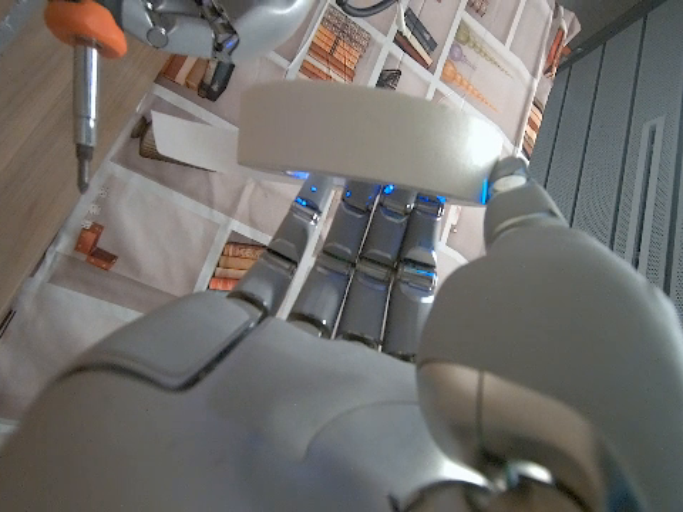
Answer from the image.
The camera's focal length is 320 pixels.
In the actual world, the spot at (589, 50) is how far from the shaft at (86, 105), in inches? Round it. 103 inches.
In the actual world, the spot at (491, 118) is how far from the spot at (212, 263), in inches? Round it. 30 inches.
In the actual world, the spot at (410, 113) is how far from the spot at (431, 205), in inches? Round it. 2 inches.
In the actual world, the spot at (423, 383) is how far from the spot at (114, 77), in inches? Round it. 23 inches.
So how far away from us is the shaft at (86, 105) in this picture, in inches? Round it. 7 inches.
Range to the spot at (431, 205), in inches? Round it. 5 inches.
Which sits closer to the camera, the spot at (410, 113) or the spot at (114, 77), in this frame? The spot at (410, 113).
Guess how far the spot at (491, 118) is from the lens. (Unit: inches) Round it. 33 inches.
